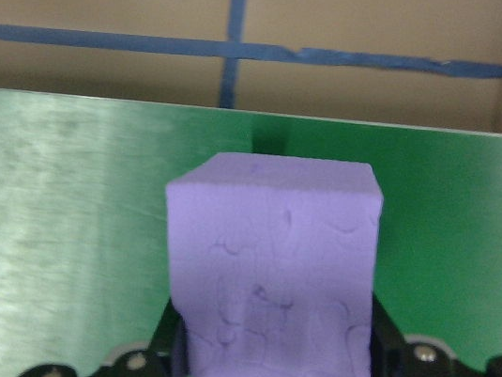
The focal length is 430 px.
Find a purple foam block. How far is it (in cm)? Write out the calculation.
Pixel: (273, 234)
Opposite edges: (170, 266), (373, 266)
Size in the image = 373 − 170 = 203 px
Physical size ≈ 6.0 cm
Depth = focal length × physical size / size in the image = 430 × 6.0 / 203 = 12.7 cm
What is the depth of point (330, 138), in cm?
20.2
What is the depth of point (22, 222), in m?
0.210
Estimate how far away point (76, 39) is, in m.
0.273
